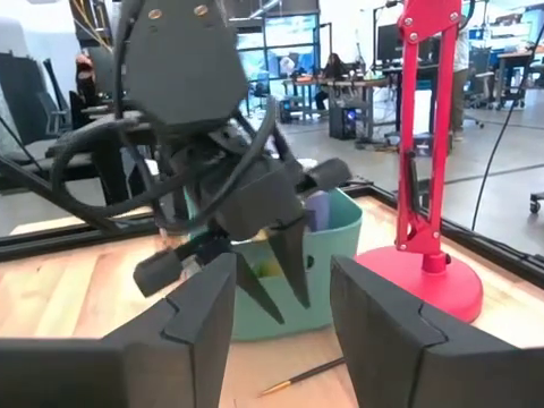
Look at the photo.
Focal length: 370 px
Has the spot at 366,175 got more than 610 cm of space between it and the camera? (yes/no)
No
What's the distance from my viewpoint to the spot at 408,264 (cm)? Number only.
44.5
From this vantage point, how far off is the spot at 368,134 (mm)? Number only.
4707
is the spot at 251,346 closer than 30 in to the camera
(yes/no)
Yes
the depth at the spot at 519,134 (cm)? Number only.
462.5
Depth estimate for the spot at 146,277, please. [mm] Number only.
242
